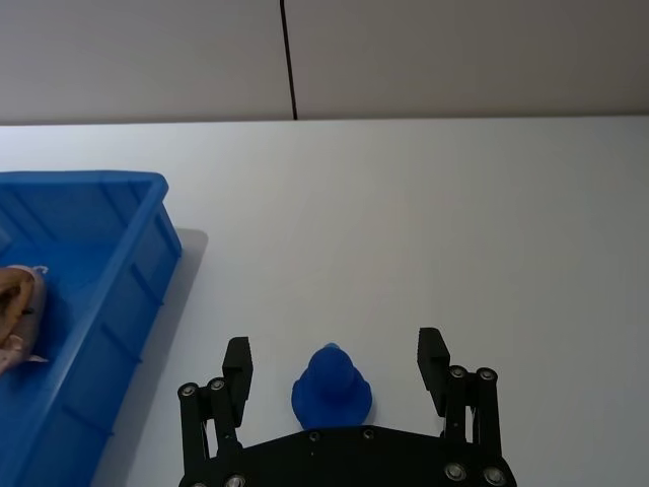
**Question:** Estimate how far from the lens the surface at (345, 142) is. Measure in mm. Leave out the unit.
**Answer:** 430

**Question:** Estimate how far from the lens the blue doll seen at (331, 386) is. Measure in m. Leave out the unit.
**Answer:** 0.221

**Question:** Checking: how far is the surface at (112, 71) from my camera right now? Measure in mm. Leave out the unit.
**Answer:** 438

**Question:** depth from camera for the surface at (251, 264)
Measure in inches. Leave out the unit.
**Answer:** 13.0

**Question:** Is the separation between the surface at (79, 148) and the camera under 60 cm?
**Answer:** yes

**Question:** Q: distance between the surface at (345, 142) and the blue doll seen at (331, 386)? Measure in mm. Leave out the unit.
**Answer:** 282

